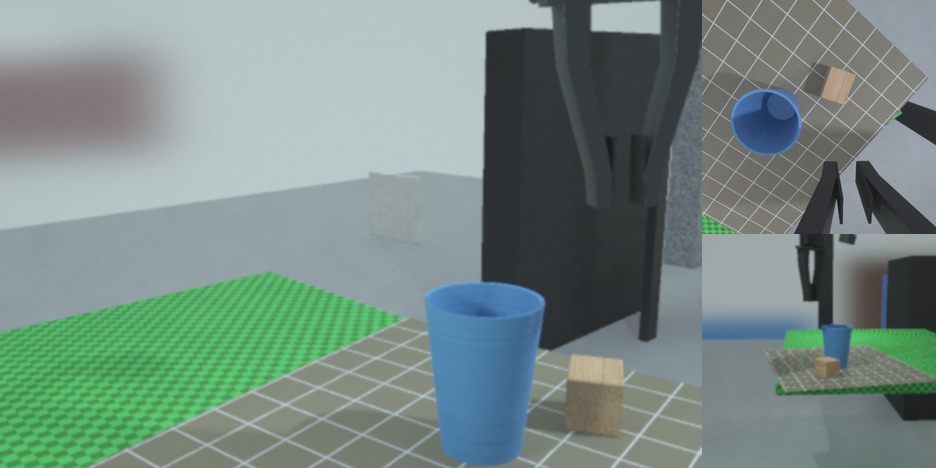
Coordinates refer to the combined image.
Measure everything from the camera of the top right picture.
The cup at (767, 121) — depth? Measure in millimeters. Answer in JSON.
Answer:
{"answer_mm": 289}
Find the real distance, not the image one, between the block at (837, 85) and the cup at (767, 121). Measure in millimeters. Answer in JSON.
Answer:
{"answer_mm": 125}
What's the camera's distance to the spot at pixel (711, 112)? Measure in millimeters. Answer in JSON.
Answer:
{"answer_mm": 315}
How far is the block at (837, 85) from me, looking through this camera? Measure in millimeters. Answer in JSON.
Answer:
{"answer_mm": 266}
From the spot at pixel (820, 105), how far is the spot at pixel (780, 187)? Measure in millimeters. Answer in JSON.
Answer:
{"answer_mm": 182}
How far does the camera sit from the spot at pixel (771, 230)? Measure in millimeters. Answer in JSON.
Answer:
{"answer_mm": 386}
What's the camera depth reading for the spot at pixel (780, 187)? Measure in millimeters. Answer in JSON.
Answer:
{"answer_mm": 358}
